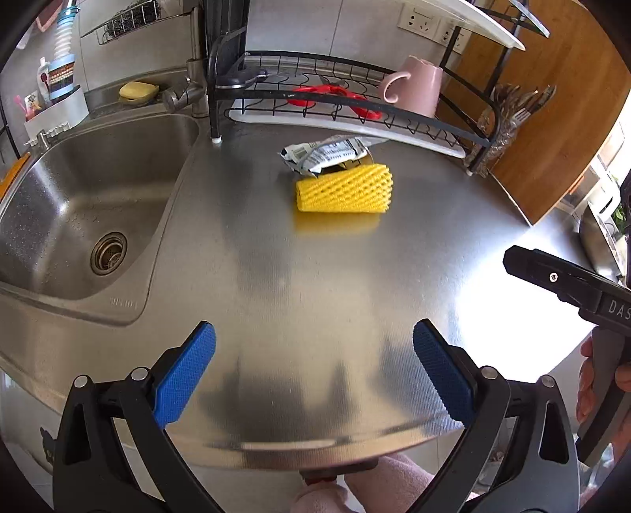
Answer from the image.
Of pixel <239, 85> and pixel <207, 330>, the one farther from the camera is pixel <239, 85>.
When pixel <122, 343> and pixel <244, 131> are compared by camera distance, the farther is pixel <244, 131>.
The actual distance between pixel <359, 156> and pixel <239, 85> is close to 13.8 cm.
